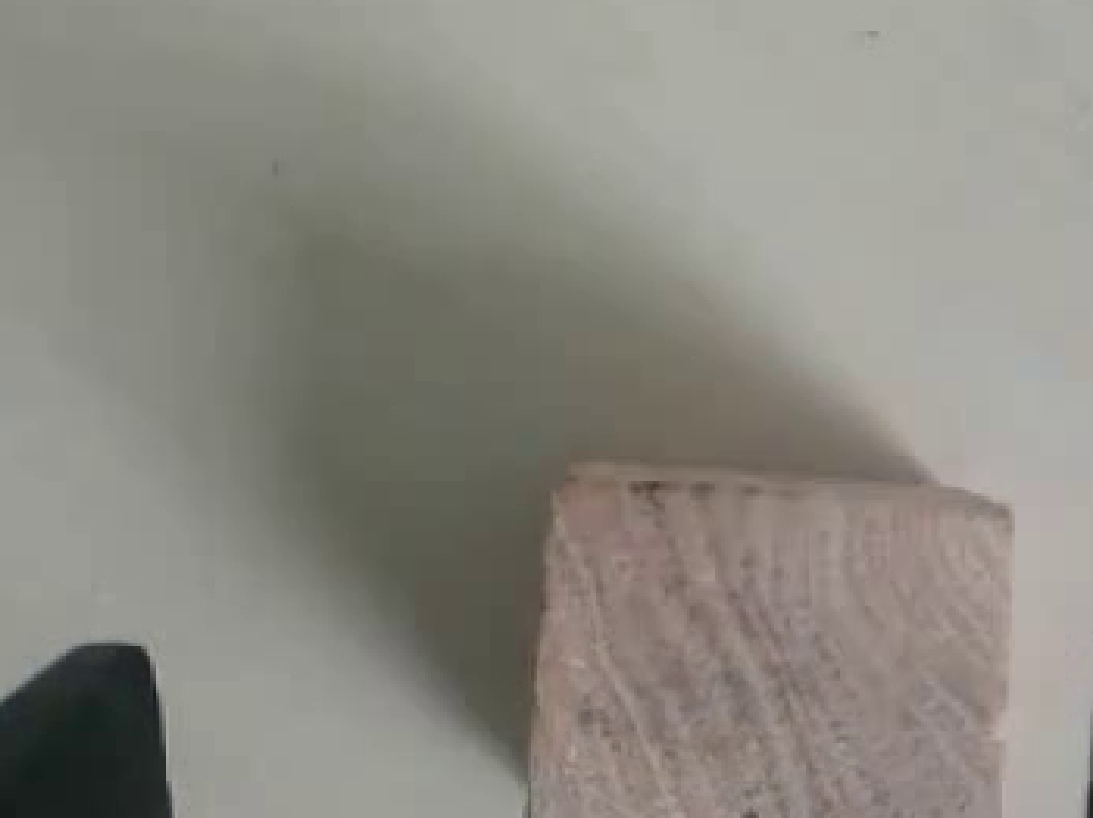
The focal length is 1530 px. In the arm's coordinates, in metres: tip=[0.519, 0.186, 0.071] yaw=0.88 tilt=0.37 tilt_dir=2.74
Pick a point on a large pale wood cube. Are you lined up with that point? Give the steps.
Large pale wood cube: at (772, 654)
Where the gripper would land: (660, 640)
Offset right in the image ≈ 0.013 m
Offset up in the image ≈ -0.001 m
Image right, in the arm's axes = (cos(yaw), sin(yaw)) = (cos(0.88), sin(0.88)) = (0.637, 0.771)
Image up, in the arm's axes = (-sin(yaw), cos(yaw)) = (-0.771, 0.637)
Move = offset right × image right + offset up × image up = 0.013 × (0.637, 0.771) + (-0.001) × (-0.771, 0.637) = (0.009, 0.009) m
New position = tip + move = (0.519, 0.186) + (0.009, 0.009) = (0.528, 0.195) m
Length of the move = √(0.009² + 0.009²) = 0.013 m
Lined up (within 0.02 m)? 0.013 < 0.02, so yes
